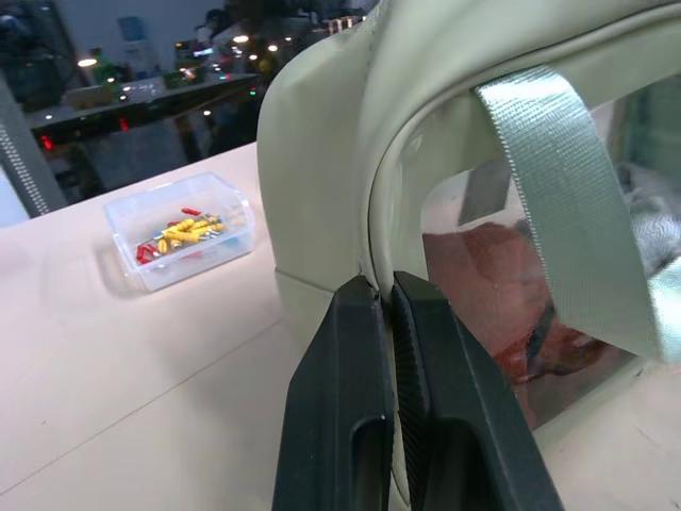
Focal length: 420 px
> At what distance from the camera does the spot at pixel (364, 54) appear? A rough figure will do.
0.11 m
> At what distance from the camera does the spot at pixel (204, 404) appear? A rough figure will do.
0.22 m
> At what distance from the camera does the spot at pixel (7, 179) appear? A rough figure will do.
0.62 m
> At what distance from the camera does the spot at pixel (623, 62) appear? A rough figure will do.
0.11 m
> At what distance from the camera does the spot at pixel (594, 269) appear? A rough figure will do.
0.10 m
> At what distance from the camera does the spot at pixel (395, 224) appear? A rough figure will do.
0.10 m
